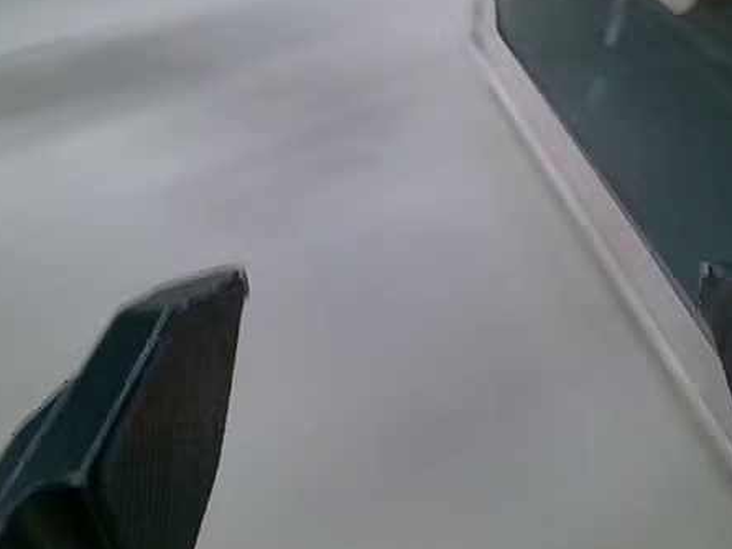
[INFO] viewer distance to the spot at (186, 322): 0.078 m
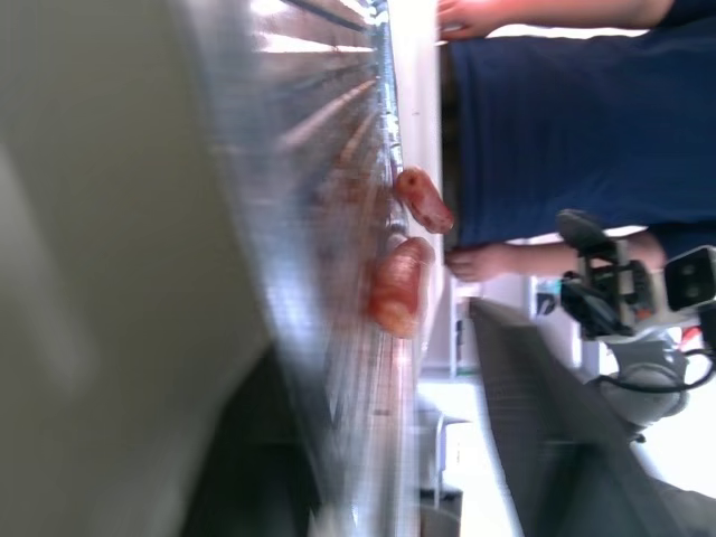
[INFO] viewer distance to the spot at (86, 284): 0.062 m
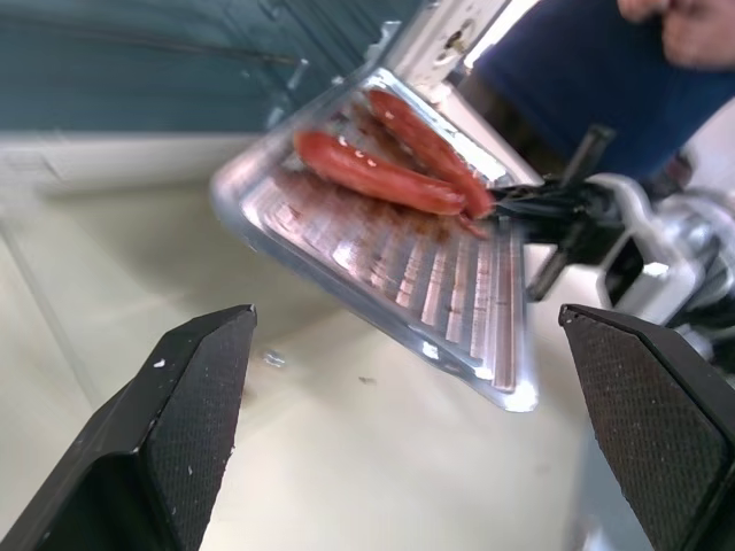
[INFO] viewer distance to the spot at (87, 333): 0.199 m
